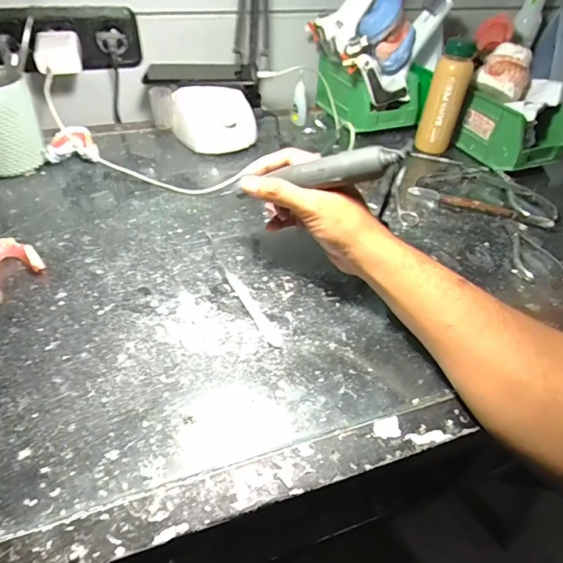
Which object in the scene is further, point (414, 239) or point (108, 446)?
point (414, 239)

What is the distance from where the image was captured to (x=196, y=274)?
0.432 m

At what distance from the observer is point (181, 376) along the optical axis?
0.342m

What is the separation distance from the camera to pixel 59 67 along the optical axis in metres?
0.568

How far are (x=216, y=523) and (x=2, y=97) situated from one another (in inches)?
20.24

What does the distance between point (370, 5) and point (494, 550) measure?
1089 mm

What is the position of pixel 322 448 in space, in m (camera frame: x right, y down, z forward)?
(0.030, 0.121, 0.307)

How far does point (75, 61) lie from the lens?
573mm

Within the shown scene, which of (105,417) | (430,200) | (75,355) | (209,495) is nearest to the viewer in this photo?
(209,495)

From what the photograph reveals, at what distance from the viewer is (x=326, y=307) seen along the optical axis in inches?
16.00

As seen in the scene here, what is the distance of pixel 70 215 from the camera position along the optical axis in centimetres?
49.4

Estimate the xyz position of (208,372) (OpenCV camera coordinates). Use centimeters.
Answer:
(-5.9, 7.4, 34.6)

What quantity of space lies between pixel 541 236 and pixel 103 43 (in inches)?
25.51

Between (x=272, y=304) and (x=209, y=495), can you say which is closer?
(x=209, y=495)

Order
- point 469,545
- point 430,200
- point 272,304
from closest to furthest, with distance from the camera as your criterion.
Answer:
point 272,304 → point 430,200 → point 469,545

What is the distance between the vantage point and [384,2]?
594mm

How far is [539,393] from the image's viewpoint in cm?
27.9

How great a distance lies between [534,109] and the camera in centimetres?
58.1

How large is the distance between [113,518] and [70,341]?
6.11 inches

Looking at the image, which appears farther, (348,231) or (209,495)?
(348,231)

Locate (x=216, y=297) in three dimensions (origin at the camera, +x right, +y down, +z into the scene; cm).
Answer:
(-6.3, 1.6, 40.9)

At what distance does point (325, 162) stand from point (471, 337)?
183 millimetres

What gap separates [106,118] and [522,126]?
632mm
